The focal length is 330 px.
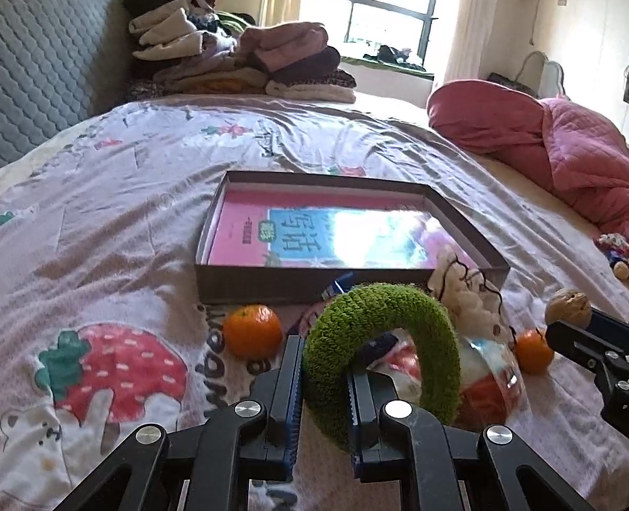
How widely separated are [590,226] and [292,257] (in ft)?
2.418

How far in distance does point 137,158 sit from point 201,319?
1.324ft

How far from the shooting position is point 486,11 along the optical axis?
216.2cm

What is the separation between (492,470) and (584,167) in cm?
86.3

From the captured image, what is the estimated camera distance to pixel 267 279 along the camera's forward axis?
0.256 meters

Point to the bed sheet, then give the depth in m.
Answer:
(83, 227), 0.313 m

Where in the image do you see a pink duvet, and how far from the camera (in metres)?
(597, 153), 0.569 metres

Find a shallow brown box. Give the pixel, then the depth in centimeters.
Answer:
[279,281], 25.9 centimeters

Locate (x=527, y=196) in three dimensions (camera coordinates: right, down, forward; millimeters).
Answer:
(504, -144, 647)

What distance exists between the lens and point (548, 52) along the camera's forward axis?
6.832 feet

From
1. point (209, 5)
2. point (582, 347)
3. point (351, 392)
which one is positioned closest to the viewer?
point (351, 392)

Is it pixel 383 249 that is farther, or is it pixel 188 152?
pixel 188 152

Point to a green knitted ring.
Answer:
[385, 322]

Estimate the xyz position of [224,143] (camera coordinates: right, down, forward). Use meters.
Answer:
(-0.176, -0.218, 0.597)

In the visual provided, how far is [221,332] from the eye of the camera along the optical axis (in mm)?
226

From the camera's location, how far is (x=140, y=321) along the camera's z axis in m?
0.225

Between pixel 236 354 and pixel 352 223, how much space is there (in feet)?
0.773

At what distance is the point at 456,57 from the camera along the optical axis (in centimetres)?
245.1

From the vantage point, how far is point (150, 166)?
0.476 meters

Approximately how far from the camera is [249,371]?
0.674 ft

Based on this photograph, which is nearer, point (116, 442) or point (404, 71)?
point (116, 442)
